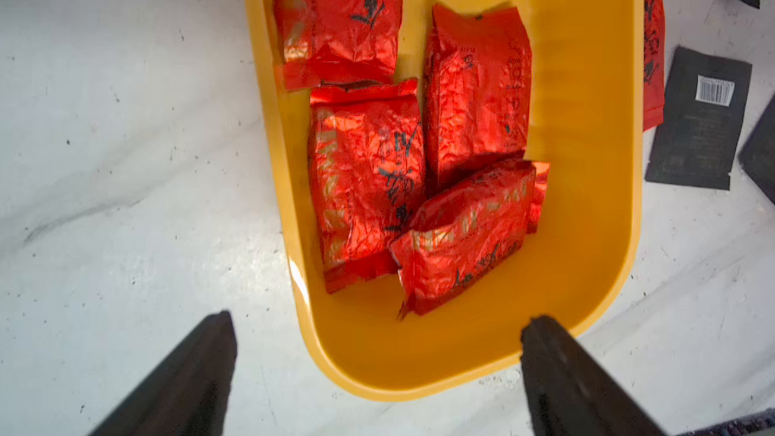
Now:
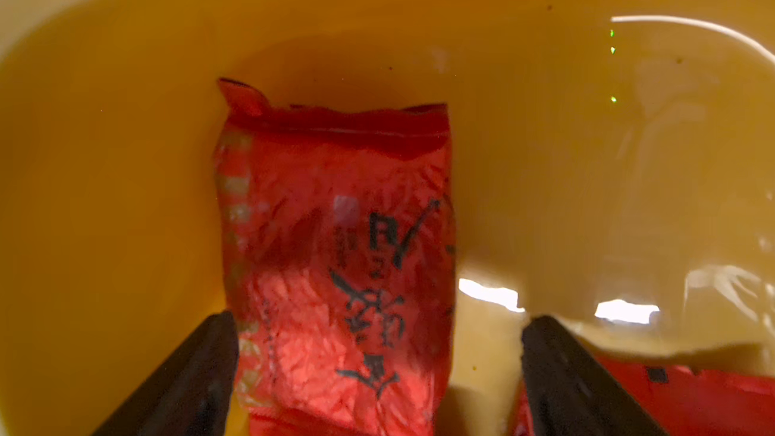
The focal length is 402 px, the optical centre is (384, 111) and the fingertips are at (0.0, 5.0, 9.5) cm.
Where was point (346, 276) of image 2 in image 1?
out of view
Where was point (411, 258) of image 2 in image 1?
out of view
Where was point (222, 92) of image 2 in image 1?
out of view
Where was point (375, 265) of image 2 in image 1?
out of view
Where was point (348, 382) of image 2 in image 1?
[356, 19]
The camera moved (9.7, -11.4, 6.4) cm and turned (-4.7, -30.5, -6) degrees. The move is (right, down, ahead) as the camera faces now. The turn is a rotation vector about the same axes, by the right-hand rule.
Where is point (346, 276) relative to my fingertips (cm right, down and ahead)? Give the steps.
Match in image 1: out of view, so can't triangulate
Depth ≈ 9.0 cm
Right of the camera ≈ -0.8 cm
Down from the camera ≈ 3.5 cm
From the fingertips = (right, down, depth) - fingertips = (-0.8, 3.5, 9.0) - (0.0, 5.0, 9.5) = (-0.8, -1.5, -0.5) cm
If I closed now, would that point be between the fingertips? maybe
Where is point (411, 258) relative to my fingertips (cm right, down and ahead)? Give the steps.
Match in image 1: out of view, so can't triangulate
Depth ≈ 8.6 cm
Right of the camera ≈ 0.6 cm
Down from the camera ≈ 2.9 cm
From the fingertips = (right, down, depth) - fingertips = (0.6, 2.9, 8.6) - (0.0, 5.0, 9.5) = (0.6, -2.1, -0.9) cm
If I closed now, would that point be between the fingertips? no
